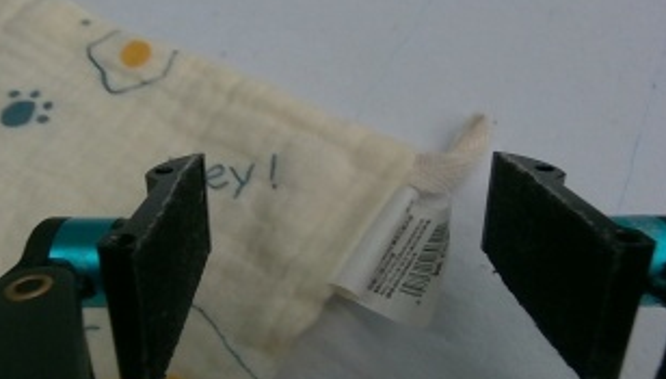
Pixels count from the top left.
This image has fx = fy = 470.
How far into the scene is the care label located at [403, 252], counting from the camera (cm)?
12
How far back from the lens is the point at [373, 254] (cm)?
12
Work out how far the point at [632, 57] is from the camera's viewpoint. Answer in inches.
6
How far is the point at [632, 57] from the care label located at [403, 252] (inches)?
4
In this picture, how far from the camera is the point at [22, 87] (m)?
0.14
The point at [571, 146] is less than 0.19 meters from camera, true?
Yep
